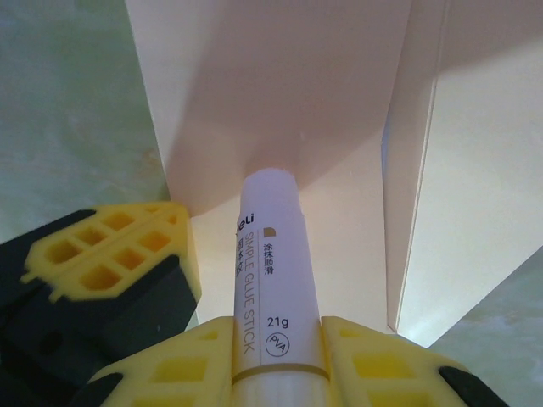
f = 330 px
The camera's distance to the surface at 420,68 is greater than its distance to the glue stick near 267,254 by 23 mm.
The surface at 250,136 lies at roughly 135 mm from the camera.
Of the surface at 429,253 and the surface at 87,38, nearest the camera position is the surface at 87,38.
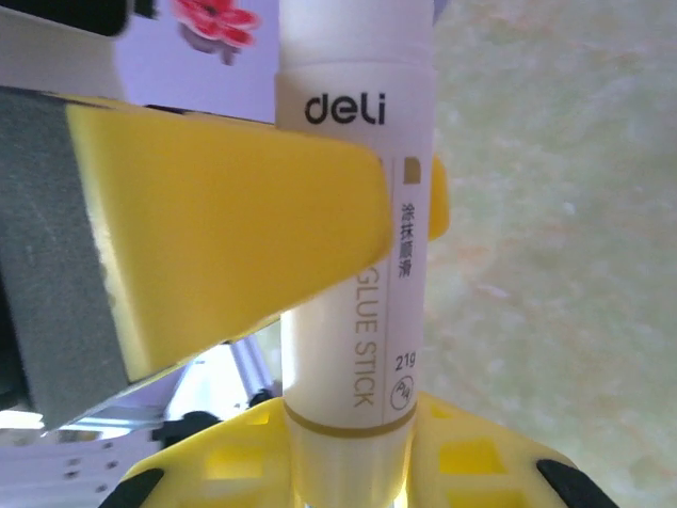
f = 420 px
The camera's distance to the surface at 537,58 is greater than its distance to the white glue stick near 354,339 by 326 mm.
The surface at 144,299 lies at roughly 49 mm from the camera.
Of the surface at 642,367 and the surface at 436,444, nearest the camera position is the surface at 436,444.
